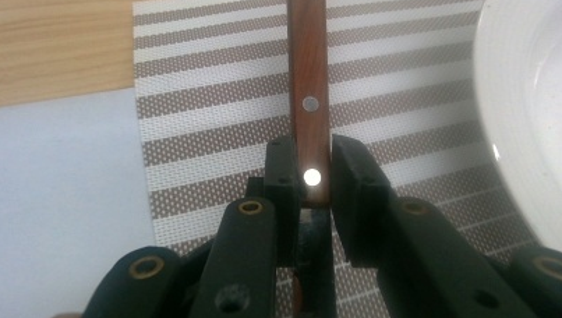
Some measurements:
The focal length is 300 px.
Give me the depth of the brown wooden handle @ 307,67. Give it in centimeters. Around 11.0 centimeters
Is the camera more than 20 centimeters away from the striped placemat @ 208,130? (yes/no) No
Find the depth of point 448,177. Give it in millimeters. Around 140 millimeters
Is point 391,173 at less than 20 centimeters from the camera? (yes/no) Yes
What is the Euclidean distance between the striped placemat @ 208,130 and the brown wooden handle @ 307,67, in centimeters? Around 5.4 centimeters
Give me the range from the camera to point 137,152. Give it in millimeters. Around 130 millimeters
